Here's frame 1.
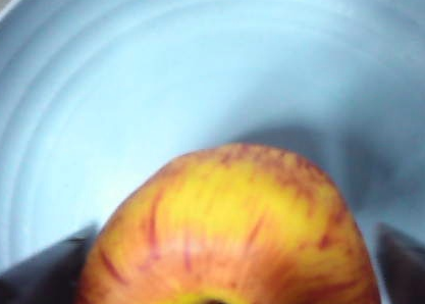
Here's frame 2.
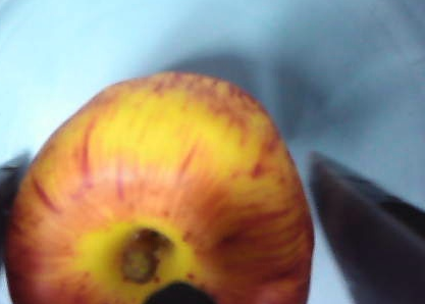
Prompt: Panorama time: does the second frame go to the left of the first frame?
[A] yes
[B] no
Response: [B]

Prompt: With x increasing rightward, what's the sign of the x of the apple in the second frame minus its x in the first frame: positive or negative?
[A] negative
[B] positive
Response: [A]

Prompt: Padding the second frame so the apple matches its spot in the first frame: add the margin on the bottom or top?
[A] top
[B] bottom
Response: [A]

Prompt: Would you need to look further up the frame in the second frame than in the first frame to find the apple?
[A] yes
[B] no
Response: [A]

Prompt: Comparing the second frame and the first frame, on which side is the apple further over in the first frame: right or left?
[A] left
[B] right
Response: [B]

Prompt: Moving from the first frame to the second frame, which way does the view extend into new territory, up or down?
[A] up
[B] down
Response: [B]

